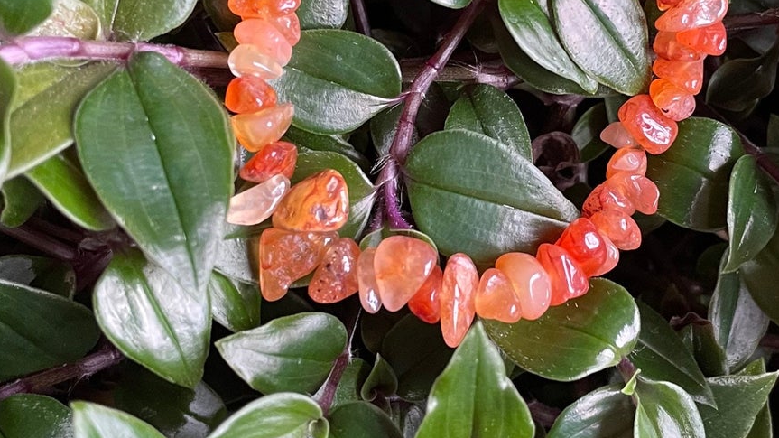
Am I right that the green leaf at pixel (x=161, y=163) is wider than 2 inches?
no
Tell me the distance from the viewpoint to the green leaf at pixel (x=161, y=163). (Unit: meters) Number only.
0.159
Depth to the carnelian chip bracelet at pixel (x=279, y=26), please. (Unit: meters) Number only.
0.175
